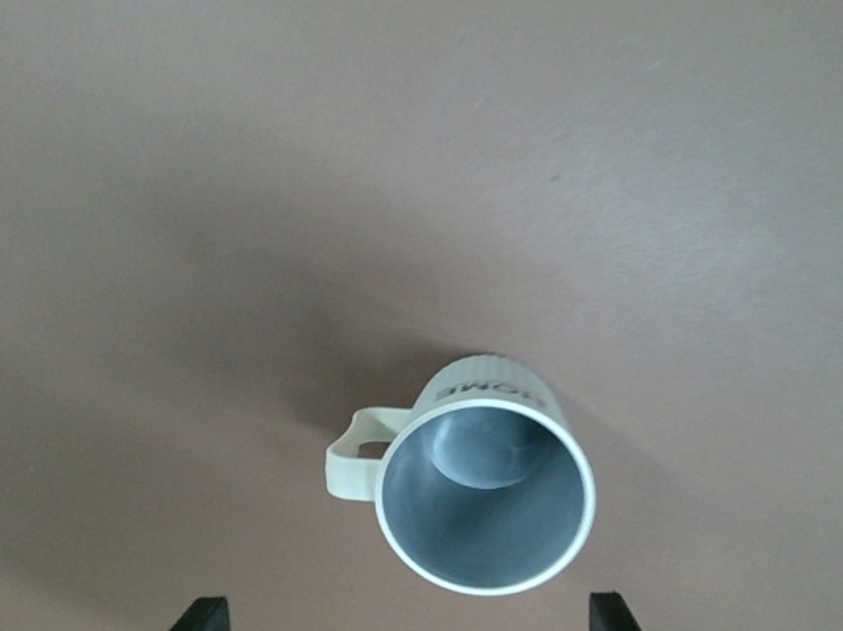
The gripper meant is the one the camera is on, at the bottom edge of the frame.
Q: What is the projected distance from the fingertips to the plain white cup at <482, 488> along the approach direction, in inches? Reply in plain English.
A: The axial distance from the jaws to the plain white cup at <482, 488> is 5.7in.
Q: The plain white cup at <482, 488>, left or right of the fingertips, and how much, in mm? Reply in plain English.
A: The off-center distance of the plain white cup at <482, 488> from the gripper centerline is 27mm right.
